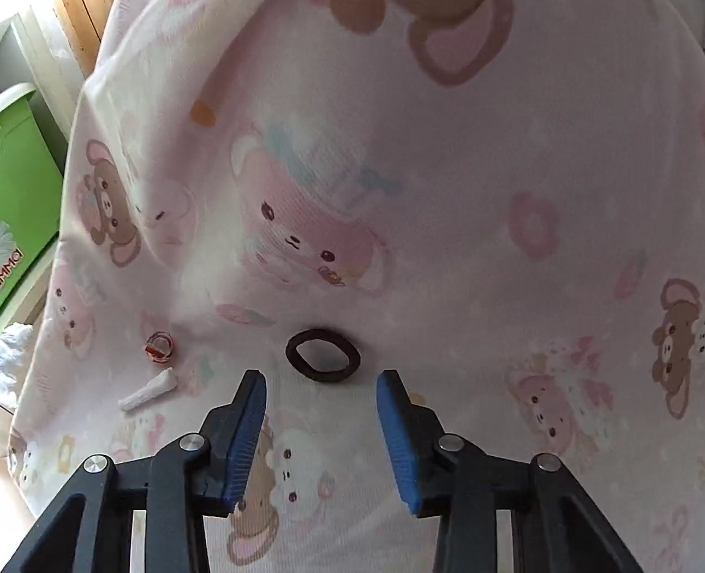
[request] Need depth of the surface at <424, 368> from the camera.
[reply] Somewhere near 0.175 meters.
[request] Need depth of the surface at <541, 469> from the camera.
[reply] Somewhere near 0.065 meters.
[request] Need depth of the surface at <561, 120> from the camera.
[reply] Somewhere near 0.073 meters.
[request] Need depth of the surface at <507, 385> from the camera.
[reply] Somewhere near 0.163 meters.
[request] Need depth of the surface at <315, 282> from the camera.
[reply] Somewhere near 0.145 meters.
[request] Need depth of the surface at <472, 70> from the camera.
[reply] Somewhere near 0.069 meters.
